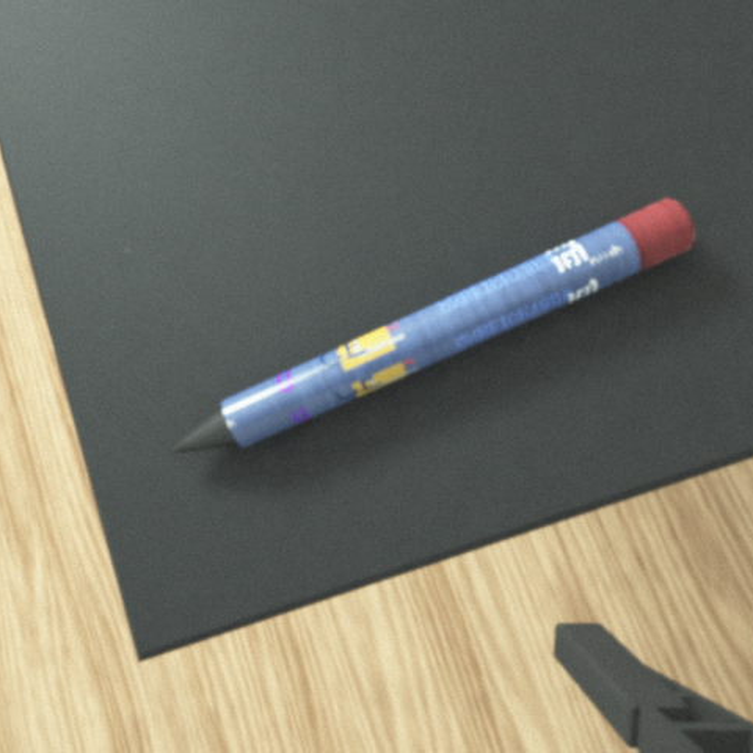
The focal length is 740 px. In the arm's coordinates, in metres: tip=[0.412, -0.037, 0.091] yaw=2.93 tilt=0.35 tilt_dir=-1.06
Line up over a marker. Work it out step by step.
Marker: at (449, 327)
Going straight down, the gripper lands at: (295, 609)
Gap right in the picture: about 0.036 m
Gap up in the picture: about 0.061 m
Picture right, in the arm's axes = (cos(yaw), sin(yaw)) = (cos(2.93), sin(2.93)) = (-0.978, 0.210)
Picture up, in the arm's axes = (-sin(yaw), cos(yaw)) = (-0.210, -0.978)
Move = gap right * picture right + gap up * picture up = 0.036 * (-0.978, 0.210) + 0.061 * (-0.210, -0.978) = (-0.048, -0.052) m
New position = tip + move = (0.412, -0.037) + (-0.048, -0.052) = (0.364, -0.089) m
Distance to move = sqrt((-0.048)^2 + (-0.052)^2) = 0.071 m
Lined up to begin with (within 0.02 m)? 0.071 >= 0.02, so no
